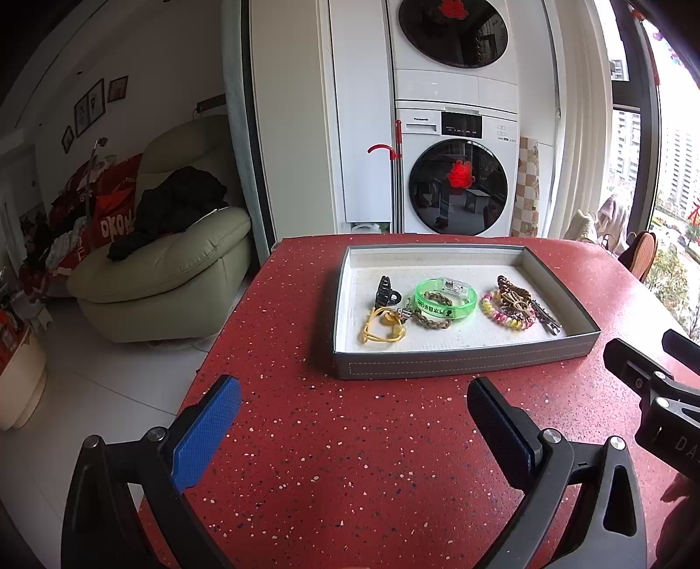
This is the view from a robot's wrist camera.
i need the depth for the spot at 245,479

16.2 cm

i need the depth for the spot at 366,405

21.6 cm

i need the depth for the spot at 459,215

120.6 cm

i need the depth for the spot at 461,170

107.8 cm

